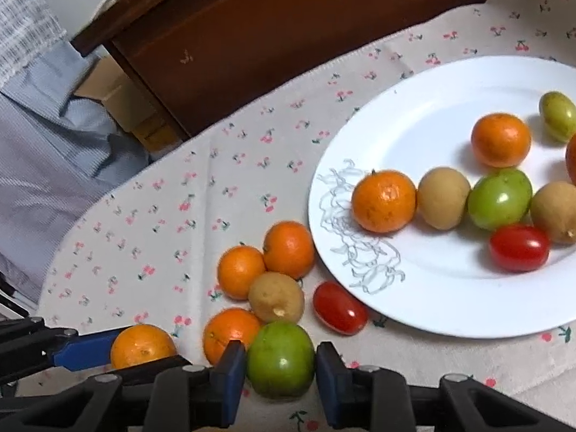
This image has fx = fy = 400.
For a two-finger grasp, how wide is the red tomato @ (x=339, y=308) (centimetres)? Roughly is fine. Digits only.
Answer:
2
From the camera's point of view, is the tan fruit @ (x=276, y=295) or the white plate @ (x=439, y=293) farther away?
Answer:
tan fruit
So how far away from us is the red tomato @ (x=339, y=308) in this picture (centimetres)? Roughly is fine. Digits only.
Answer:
18
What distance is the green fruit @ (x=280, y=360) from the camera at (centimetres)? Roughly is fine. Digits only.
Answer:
13
